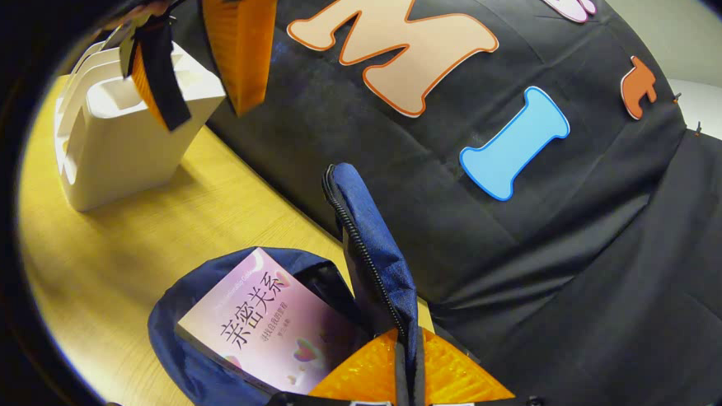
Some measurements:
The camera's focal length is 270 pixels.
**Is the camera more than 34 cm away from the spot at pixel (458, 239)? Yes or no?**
Yes.

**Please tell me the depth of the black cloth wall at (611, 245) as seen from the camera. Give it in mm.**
It's 529 mm away.

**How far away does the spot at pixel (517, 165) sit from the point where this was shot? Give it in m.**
That's 0.516 m.

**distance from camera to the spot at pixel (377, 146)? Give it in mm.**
The depth is 555 mm.

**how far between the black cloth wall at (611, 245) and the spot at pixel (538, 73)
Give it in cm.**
Straight line: 63.1 cm.

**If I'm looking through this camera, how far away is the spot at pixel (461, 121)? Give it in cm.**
The camera is 50.4 cm from the spot at pixel (461, 121).

